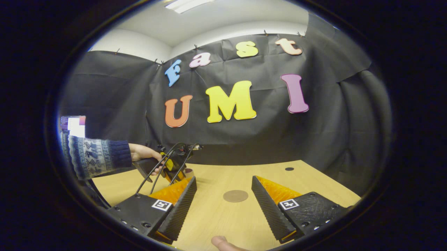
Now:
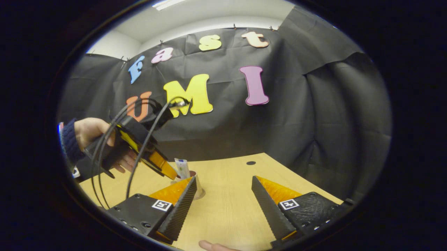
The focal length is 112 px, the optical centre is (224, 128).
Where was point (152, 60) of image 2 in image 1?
[190, 65]
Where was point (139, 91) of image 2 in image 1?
[179, 94]
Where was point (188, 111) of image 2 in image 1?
[232, 117]
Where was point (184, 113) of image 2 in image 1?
[227, 118]
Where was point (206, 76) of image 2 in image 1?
[249, 82]
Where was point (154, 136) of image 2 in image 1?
[195, 139]
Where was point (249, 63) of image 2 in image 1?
[288, 71]
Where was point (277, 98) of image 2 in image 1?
[315, 106]
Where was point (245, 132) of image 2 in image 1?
[286, 139]
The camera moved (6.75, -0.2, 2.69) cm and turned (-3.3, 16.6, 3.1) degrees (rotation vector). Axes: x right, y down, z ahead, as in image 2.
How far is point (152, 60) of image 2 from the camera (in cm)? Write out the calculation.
In image 1: (190, 65)
Lens distortion: too large to triangulate
Estimated depth ~ 73.3 cm
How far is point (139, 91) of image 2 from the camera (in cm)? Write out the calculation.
In image 1: (179, 94)
Lens distortion: too large to triangulate
Estimated depth ~ 73.9 cm
